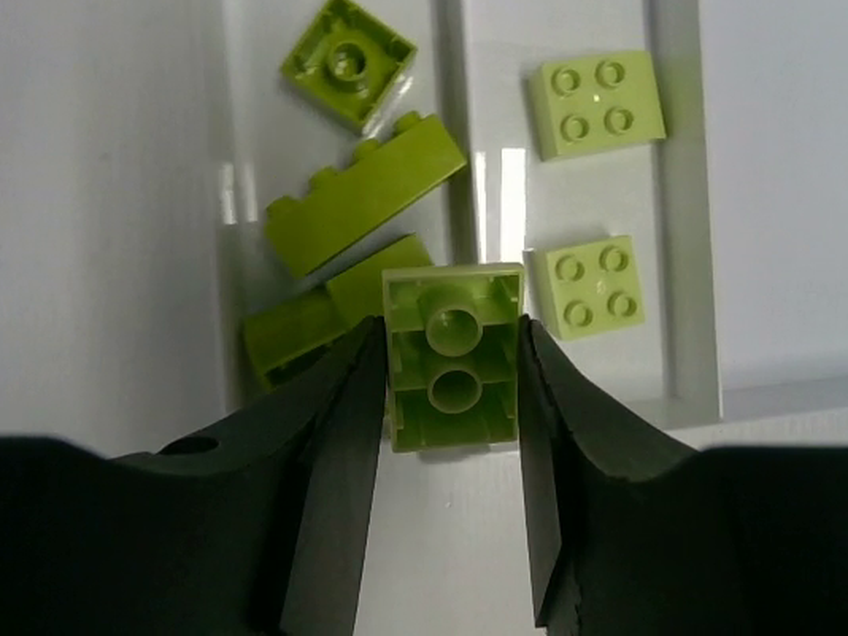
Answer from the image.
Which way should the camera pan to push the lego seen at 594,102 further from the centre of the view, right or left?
Left
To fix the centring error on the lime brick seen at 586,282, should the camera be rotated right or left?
Right
